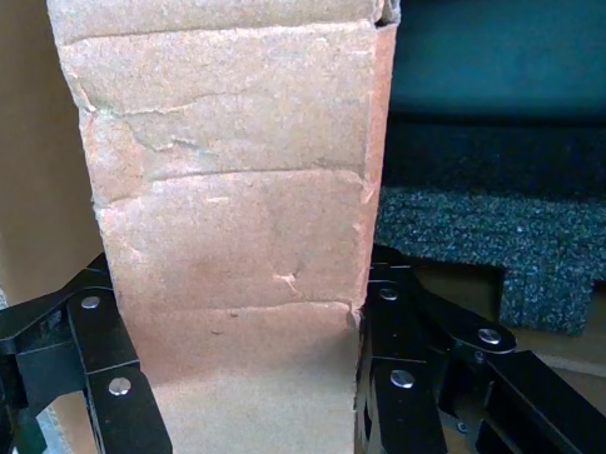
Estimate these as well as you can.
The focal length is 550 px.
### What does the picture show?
A black gripper's two jaws are on either side of a creased piece of brown cardboard, with dark speckled foam and a dark teal surface behind it.

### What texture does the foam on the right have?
Speckled and grainy

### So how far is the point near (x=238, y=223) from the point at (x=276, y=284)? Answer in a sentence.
Measured in 3D, the distance from the point near (x=238, y=223) to the point at (x=276, y=284) is 0.017 meters.

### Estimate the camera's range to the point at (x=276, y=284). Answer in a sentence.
Measured from the camera, the point at (x=276, y=284) is 0.116 meters away.

